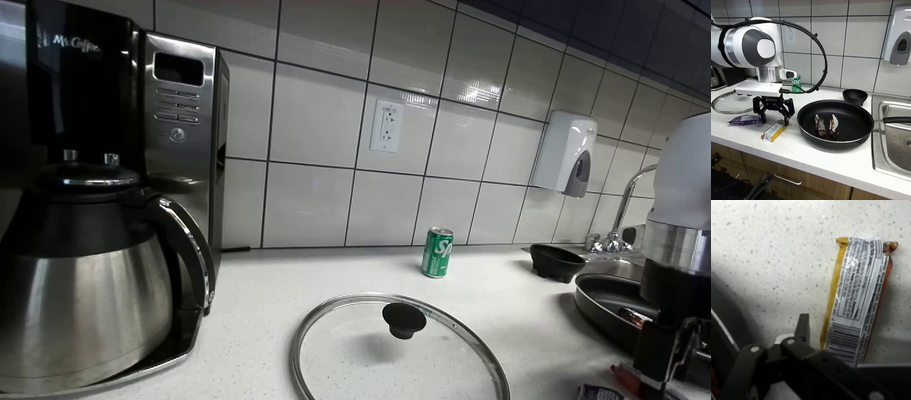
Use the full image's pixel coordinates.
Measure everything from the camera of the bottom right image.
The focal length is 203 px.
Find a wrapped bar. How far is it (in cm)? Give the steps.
Pixel: (856, 294)
Edges: (828, 295), (879, 305)
Apparent span = sqrt((879 - 828)^2 + (305 - 295)^2) = 52 px
Actual span ≈ 4.1 cm
Depth = focal length * actual span / apparent span = 203 * 4.1 / 52 = 16.0 cm
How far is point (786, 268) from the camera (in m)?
0.178
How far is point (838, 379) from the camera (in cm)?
7.8
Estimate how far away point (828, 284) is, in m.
0.181
